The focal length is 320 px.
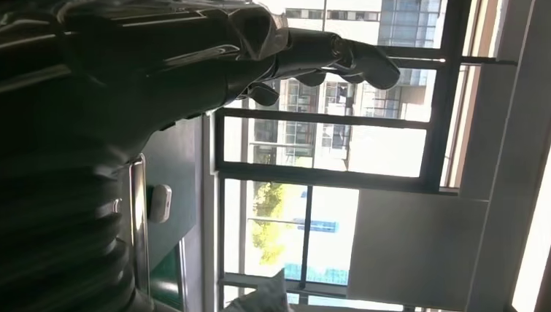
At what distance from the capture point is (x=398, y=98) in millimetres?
2654

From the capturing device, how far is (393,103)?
2676 mm

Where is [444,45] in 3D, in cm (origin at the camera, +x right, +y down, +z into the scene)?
(132.1, -86.6, 241.9)

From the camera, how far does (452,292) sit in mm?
2724

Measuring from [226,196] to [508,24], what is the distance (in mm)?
2826

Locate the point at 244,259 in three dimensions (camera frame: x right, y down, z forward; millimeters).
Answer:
(-328, 1114, 3425)

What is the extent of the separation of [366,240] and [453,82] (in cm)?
151.9

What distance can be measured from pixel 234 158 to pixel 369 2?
1835 millimetres

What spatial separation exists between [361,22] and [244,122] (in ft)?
4.475

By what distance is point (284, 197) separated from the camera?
3.187 m

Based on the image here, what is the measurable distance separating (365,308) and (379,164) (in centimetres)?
140.2

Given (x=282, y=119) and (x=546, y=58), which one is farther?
(x=282, y=119)

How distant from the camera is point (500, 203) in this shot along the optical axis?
2.332 metres

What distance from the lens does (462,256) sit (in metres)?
2.656

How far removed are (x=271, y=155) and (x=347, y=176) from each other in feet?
2.425

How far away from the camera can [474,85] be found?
2.419 meters

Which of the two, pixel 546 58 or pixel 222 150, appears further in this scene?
pixel 222 150

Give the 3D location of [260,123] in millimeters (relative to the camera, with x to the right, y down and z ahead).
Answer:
(-135, -306, 3003)

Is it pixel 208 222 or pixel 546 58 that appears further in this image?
pixel 208 222

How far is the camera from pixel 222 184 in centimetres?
328.6

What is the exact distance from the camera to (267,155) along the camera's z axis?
305.3 centimetres
